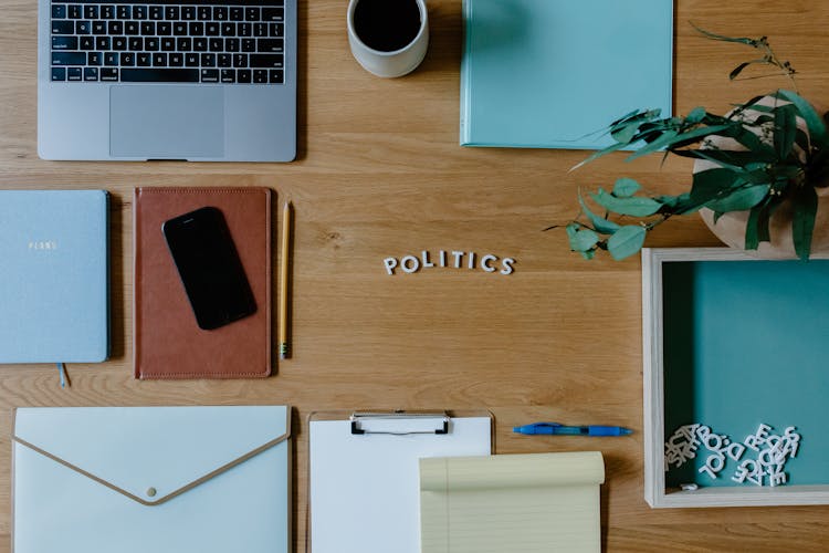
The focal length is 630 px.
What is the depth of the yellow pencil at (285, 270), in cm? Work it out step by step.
Opposite edges: (285, 202), (283, 360)
Physical size across the view ≈ 18.2 cm
Size in the image = √((285 − 283)² + (360 − 202)²) = 158 px
Distance = focal length × physical size / size in the image = 630 × 18.2 / 158 = 72.6 cm
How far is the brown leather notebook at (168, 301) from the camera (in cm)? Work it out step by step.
Opposite edges: (205, 186), (205, 379)
Physical size across the view ≈ 22.0 cm
Size in the image = 379 − 186 = 193 px
Distance = focal length × physical size / size in the image = 630 × 22.0 / 193 = 71.8 cm
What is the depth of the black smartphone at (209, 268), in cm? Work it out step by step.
Opposite edges: (189, 212), (231, 324)
Physical size across the view ≈ 13.6 cm
Size in the image = √((231 − 189)² + (324 − 212)²) = 120 px
Distance = focal length × physical size / size in the image = 630 × 13.6 / 120 = 71.4 cm
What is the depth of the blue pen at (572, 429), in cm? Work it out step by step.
Opposite edges: (513, 428), (632, 431)
Physical size across the view ≈ 13.9 cm
Size in the image = √((632 − 513)² + (431 − 428)²) = 119 px
Distance = focal length × physical size / size in the image = 630 × 13.9 / 119 = 73.6 cm
